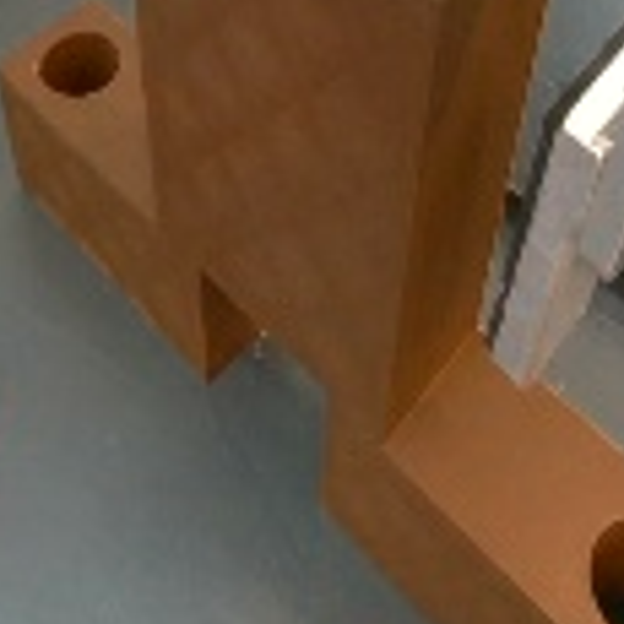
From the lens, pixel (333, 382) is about 15 centimetres away.
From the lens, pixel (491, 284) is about 21 centimetres away.
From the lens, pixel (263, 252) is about 15 centimetres away.
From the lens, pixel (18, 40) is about 25 centimetres away.
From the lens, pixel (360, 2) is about 11 centimetres away.
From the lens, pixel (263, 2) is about 12 centimetres away.
